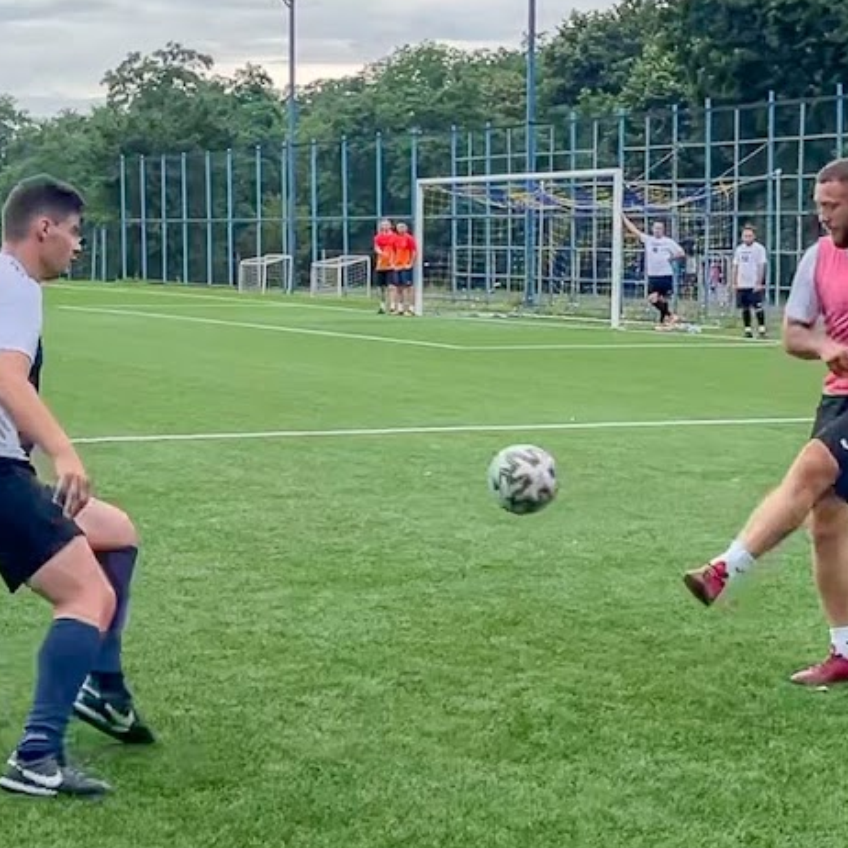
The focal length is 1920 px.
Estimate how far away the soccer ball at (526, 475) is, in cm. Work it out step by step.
Opposite edges: (488, 479), (557, 479)
Physical size ~ 29.2 cm
Apparent size = 557 - 488 = 69 px
Depth = focal length * physical size / apparent size = 1920 * 29.2 / 69 = 812.5 cm
